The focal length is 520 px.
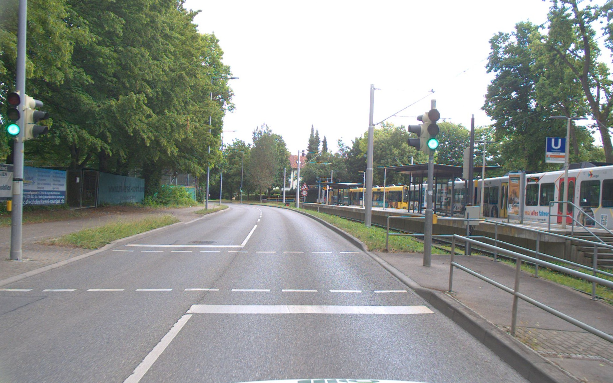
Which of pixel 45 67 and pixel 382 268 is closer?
pixel 382 268

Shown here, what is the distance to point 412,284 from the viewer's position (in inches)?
340

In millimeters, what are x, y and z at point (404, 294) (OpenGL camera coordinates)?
(1465, -1587, -8084)

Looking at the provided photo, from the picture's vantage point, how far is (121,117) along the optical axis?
1959cm

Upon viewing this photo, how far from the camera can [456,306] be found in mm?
6421

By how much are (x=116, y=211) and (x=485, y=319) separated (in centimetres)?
2764

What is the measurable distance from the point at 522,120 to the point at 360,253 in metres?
32.1

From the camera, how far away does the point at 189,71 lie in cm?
2311

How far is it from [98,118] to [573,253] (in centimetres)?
1720

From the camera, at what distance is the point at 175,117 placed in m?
21.3

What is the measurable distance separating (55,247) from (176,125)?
10.3 m

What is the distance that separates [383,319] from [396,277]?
134 inches

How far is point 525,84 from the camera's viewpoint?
4262 centimetres

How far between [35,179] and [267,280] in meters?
17.6

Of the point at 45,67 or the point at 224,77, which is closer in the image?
the point at 45,67

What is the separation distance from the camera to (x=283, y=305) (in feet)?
23.4

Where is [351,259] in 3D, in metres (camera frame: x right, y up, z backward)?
(0.96, -1.61, -12.32)

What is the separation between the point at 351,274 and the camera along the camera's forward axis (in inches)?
398

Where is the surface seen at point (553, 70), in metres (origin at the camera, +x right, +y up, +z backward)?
(18.07, 8.39, -38.48)

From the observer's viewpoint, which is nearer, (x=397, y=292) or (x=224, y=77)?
(x=397, y=292)

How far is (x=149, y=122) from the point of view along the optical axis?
2189 centimetres

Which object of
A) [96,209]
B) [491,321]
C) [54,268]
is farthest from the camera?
[96,209]

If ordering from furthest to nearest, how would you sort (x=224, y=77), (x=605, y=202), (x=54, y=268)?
(x=224, y=77), (x=605, y=202), (x=54, y=268)
